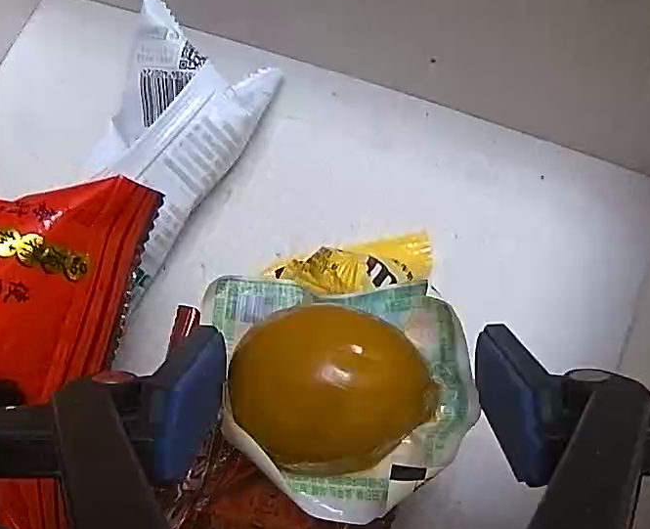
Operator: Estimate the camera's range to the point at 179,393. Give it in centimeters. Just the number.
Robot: 10.6
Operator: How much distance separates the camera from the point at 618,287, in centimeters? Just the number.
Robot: 23.2
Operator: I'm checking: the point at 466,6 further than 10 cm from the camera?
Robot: Yes.
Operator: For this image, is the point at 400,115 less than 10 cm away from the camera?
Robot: No.
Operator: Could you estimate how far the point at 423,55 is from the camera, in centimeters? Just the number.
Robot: 23.3
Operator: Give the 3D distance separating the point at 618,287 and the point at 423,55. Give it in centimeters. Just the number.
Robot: 10.2
